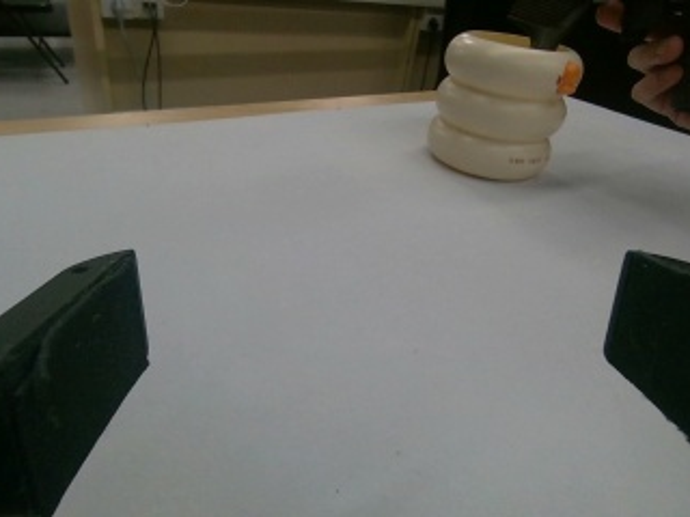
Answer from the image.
lens-to-cream ribbed holder at x=501, y=106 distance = 347 millimetres
the cream ribbed holder at x=501, y=106 width across = 96 millimetres
